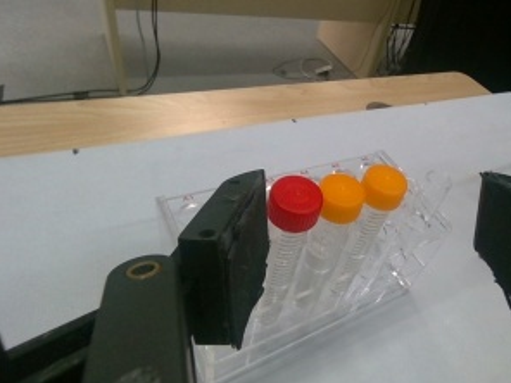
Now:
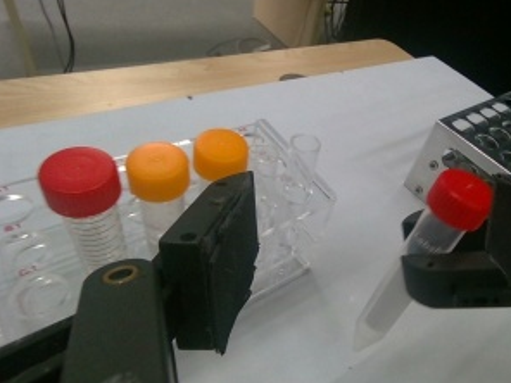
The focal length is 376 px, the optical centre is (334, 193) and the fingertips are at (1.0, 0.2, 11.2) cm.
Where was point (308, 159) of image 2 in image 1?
[433, 193]
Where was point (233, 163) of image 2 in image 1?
[396, 195]
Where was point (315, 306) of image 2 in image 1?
[415, 324]
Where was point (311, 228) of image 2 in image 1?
[423, 254]
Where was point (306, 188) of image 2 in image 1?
[427, 219]
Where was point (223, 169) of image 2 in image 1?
[388, 200]
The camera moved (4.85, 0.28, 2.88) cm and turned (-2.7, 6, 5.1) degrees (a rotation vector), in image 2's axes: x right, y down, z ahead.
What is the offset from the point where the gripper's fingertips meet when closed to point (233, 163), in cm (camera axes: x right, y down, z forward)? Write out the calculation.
Same point in image 1: (396, 195)
Lens distortion: small
Without the rotation = (396, 195) rotated by (2.7, -6, -5.1) degrees = (355, 174)
Parallax in x = 355 - 233 = 122 px
Pixels from centre = 355 - 334 = 21 px
Depth = (focal length * move right - pixels from centre * move ahead) / parallax = (376 * 4.85 - 21 * 2.88) / 122 = (1823.6 - 60.48) / 122 = 1763.12 / 122 = 14.5 cm
Right of the camera = (x - centre x) * depth / focal length = (233 - 334) * 14.5 / 376 = -3.9 cm
Down from the camera = (y - centre y) * depth / focal length = (163 - 193) * 14.5 / 376 = -1.2 cm
Offset = (right, down, depth) - fingertips = (-3.9, -1.2, 14.5) - (1.0, 0.2, 11.2) = (-4.9, -1.4, 3.3) cm
If I closed now, would that point be between the fingertips? no
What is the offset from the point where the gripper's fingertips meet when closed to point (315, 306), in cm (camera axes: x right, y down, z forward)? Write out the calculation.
Same point in image 1: (415, 324)
Lens distortion: small
Without the rotation = (415, 324) rotated by (2.7, -6, -5.1) degrees = (384, 297)
Parallax in x = 384 - 315 = 69 px
Pixels from centre = 384 - 334 = 50 px
Depth = (focal length * move right - pixels from centre * move ahead) / parallax = (376 * 4.85 - 50 * 2.88) / 69 = (1823.6 - 144) / 69 = 1679.6 / 69 = 24.3 cm
Right of the camera = (x - centre x) * depth / focal length = (315 - 334) * 24.3 / 376 = -1.2 cm
Down from the camera = (y - centre y) * depth / focal length = (306 - 193) * 24.3 / 376 = 7.3 cm
Offset = (right, down, depth) - fingertips = (-1.2, 7.3, 24.3) - (1.0, 0.2, 11.2) = (-2.2, 7.1, 13.1) cm
If I closed now, would that point be between the fingertips? no
